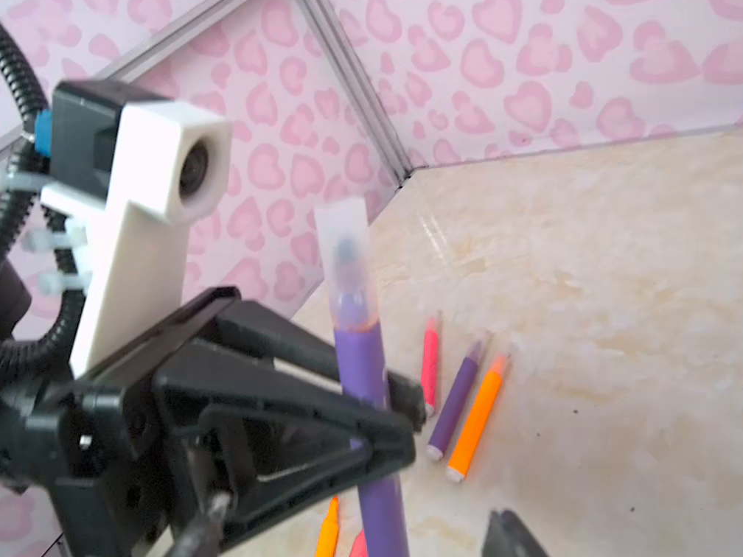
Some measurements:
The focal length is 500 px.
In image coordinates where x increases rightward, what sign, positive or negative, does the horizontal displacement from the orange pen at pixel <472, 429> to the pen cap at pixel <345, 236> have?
negative
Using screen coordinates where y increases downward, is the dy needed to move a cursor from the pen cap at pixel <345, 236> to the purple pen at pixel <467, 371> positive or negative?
positive
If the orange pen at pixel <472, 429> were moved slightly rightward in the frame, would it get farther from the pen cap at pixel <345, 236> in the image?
yes
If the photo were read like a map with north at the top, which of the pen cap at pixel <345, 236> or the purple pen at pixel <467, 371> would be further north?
the pen cap
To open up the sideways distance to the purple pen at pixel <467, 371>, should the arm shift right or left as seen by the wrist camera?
left
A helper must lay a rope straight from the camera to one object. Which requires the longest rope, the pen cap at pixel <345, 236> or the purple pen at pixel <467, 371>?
the purple pen
